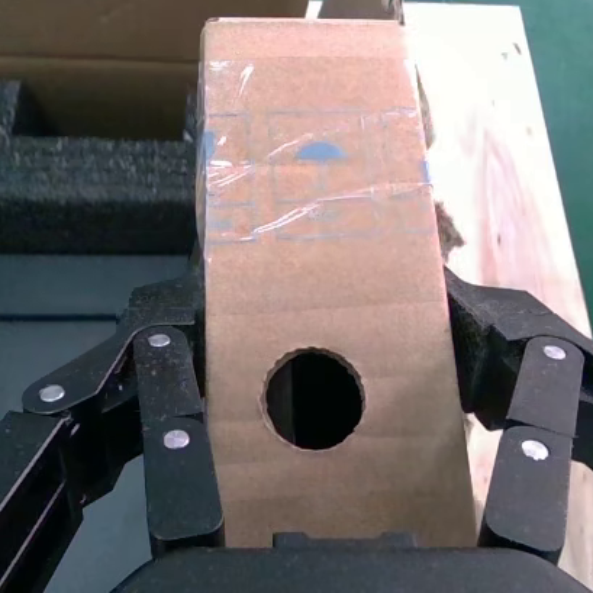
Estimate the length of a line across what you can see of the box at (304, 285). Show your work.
Actual span: about 4.9 cm
Opposite edges: (206, 297), (442, 270)
Apparent span = sqrt((442 - 206)^2 + (297 - 270)^2) = 238 px
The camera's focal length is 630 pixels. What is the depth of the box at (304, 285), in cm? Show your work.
Distance = focal length * actual span / apparent span = 630 * 4.9 / 238 = 13.0 cm
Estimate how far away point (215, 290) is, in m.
0.126
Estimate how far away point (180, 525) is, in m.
0.077
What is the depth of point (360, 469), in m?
0.118
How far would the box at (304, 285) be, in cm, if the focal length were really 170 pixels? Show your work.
Distance = focal length * actual span / apparent span = 170 * 4.9 / 238 = 3.5 cm
